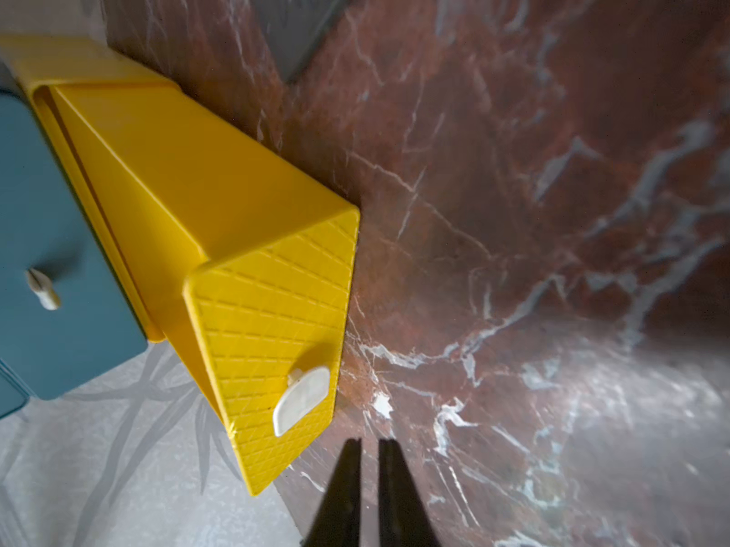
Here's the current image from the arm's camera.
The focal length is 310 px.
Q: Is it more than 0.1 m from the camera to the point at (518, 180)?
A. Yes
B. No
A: B.
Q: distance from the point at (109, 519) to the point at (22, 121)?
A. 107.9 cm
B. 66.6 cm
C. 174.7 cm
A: B.
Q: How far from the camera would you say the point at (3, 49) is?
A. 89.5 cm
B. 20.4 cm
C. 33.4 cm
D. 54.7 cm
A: B.
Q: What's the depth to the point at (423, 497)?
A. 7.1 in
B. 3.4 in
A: A.
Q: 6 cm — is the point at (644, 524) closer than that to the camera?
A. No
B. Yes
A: A.
